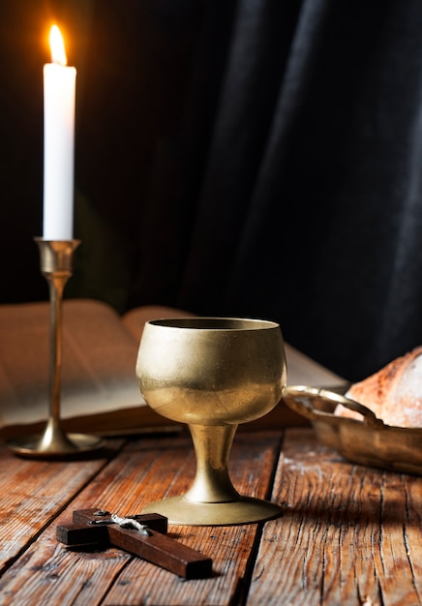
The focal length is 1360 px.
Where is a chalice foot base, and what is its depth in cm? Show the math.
Position in the image: (215, 511)
Edges: (143, 510), (281, 512)
Apparent span = sqrt((281 - 143)**2 + (512 - 510)**2) = 138 px
Physical span ~ 8.3 cm
Distance = focal length * physical span / apparent span = 1360 * 8.3 / 138 = 81.8 cm
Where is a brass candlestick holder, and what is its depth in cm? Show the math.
Position in the image: (53, 426)
Edges: (55, 457), (57, 240)
Apparent span = sqrt((57 - 55)**2 + (457 - 240)**2) = 217 px
Physical span ~ 15.9 cm
Distance = focal length * physical span / apparent span = 1360 * 15.9 / 217 = 99.6 cm
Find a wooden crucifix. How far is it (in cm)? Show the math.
Position in the image: (135, 539)
Edges: (58, 526), (211, 562)
Apparent span = sqrt((211 - 58)**2 + (562 - 526)**2) = 157 px
Physical span ~ 8.7 cm
Distance = focal length * physical span / apparent span = 1360 * 8.7 / 157 = 75.4 cm
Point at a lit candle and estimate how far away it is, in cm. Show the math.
Position in the image: (58, 141)
Edges: (58, 29), (58, 238)
Apparent span = 238 - 29 = 209 px
Physical span ~ 15.3 cm
Distance = focal length * physical span / apparent span = 1360 * 15.3 / 209 = 99.6 cm
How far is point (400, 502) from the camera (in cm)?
87.1
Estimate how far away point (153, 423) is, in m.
1.086
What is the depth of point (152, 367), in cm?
80.0
